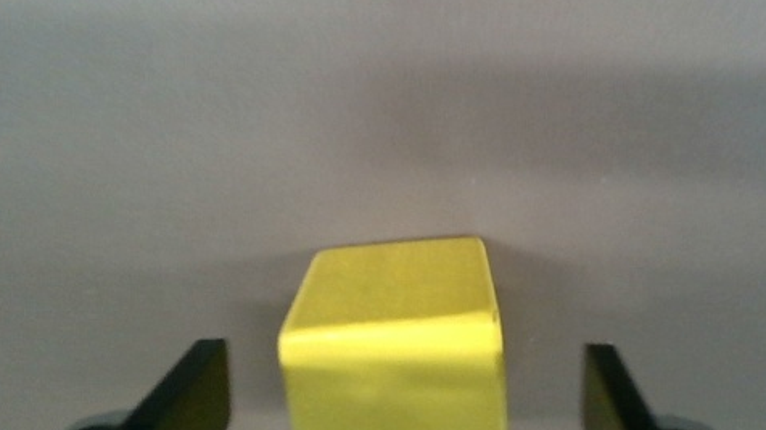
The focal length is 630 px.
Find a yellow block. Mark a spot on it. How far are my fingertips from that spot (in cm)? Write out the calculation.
Where the fingertips would meet: at (412, 361), depth: about 16.4 cm
Yellow block: at (390, 342), depth: about 13.5 cm
Ahead = object depth - fingertip depth = 13.5 - 16.4 = -2.9 cm
Right of the fingertips: about -0.3 cm
Down from the fingertips: about -1.5 cm
Total distance = sqrt(ahead^2 + right^2 + down^2) = sqrt((-2.9)^2 + (-0.3)^2 + (-1.5)^2) = 3.3 cm
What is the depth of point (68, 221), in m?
0.18
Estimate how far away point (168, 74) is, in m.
0.17
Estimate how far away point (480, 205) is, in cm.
18.3
